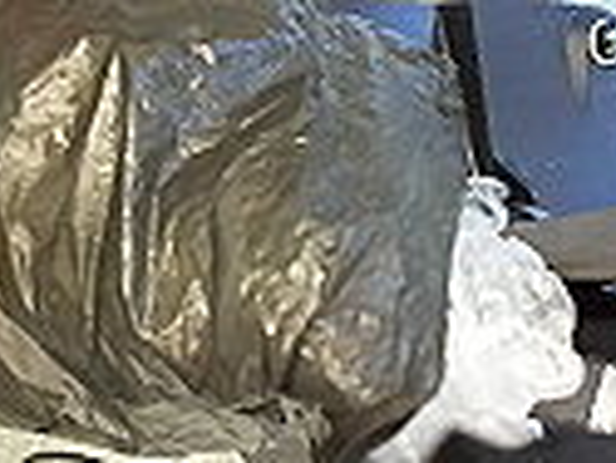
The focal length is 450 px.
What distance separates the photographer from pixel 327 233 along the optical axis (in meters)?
0.135

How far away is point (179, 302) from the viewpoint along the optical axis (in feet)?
0.430

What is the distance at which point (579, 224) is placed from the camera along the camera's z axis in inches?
8.30

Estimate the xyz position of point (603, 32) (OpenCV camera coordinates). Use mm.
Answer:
(363, -245, 546)

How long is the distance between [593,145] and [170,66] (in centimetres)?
55.1

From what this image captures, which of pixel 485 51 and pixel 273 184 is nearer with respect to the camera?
pixel 273 184

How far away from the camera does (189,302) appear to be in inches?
5.15

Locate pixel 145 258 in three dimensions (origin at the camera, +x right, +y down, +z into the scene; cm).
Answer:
(-4.8, 0.8, 13.2)

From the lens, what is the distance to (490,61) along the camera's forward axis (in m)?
0.490

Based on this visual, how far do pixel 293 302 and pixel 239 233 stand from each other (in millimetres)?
26

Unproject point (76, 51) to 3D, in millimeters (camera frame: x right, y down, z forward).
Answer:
(-69, -54, 134)

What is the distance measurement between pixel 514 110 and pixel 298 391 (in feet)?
1.507

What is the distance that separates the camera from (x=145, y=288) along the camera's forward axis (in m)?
0.132

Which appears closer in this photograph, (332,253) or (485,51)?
(332,253)

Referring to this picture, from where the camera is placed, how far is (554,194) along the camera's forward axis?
483 mm

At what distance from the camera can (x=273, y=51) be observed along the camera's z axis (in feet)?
0.486

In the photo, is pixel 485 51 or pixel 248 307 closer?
pixel 248 307

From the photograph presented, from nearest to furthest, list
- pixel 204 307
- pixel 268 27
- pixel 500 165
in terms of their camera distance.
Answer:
pixel 204 307 → pixel 268 27 → pixel 500 165

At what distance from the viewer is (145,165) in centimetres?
13.3

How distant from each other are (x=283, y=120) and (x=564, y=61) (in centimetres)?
53.1

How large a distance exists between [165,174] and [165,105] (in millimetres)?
21

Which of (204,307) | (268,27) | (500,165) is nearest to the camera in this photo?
(204,307)

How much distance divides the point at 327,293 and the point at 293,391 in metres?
0.032
